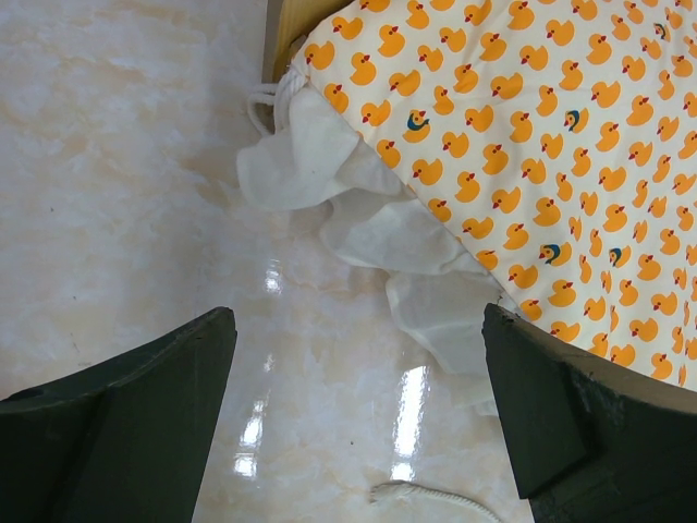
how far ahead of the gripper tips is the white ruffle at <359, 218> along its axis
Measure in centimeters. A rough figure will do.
11
